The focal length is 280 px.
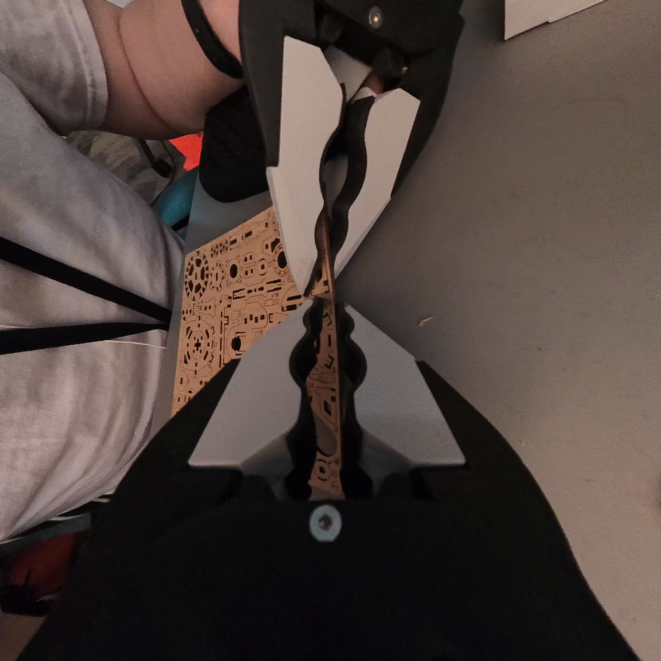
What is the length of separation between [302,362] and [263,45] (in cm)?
11.2

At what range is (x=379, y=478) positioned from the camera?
2.83 inches

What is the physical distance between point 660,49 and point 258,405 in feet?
0.703

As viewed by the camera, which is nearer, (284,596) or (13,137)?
(284,596)

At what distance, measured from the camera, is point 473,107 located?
0.504 ft

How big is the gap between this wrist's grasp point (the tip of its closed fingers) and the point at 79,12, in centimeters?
33.4

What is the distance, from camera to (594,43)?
0.422 ft

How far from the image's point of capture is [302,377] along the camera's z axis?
105mm

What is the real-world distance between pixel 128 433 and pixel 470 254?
311 millimetres

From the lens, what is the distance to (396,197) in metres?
0.170

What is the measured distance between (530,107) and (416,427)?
6.70 inches

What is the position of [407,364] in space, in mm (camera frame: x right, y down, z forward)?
(26, 11, 94)

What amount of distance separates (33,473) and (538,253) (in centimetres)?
34.4

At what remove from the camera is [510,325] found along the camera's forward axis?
0.424 feet

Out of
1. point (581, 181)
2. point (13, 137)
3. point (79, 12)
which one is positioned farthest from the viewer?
point (79, 12)

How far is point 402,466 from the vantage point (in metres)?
0.064

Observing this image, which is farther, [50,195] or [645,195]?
[50,195]

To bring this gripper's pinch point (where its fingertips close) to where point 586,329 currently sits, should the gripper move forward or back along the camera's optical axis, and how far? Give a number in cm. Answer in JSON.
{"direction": "back", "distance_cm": 3.8}

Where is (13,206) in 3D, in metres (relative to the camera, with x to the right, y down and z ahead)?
(-0.229, -0.089, 0.200)

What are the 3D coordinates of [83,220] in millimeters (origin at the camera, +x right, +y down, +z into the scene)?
(-212, -95, 239)

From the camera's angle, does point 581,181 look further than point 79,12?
No

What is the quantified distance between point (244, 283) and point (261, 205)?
78mm

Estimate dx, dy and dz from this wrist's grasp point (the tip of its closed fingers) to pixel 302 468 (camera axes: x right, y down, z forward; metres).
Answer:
(-0.014, 0.090, 0.001)

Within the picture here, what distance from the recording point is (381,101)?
12.0cm

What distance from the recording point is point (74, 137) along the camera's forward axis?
2497 mm

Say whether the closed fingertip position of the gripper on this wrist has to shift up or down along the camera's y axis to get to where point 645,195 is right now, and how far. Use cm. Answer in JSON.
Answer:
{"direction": "up", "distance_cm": 4.1}

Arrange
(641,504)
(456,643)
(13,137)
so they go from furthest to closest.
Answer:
(13,137) → (641,504) → (456,643)
